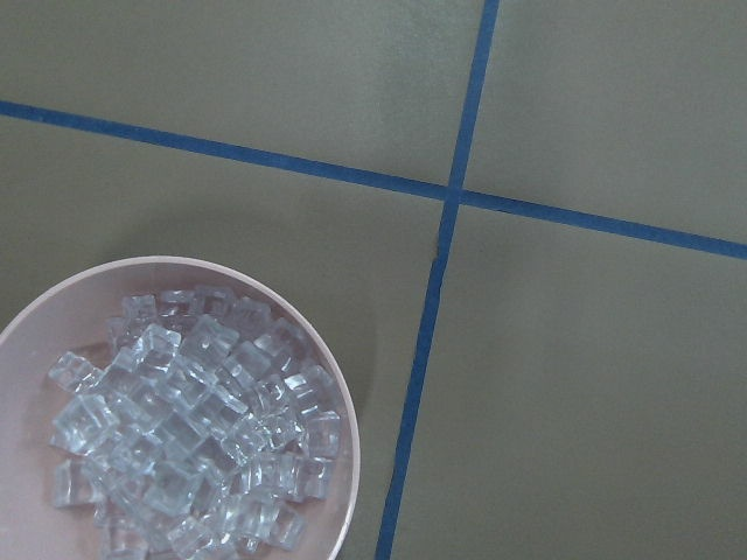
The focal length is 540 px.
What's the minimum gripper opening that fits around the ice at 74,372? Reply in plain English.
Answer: Somewhere near 2.5 cm.
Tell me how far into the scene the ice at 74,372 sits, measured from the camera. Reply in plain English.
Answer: 31.5 cm from the camera.
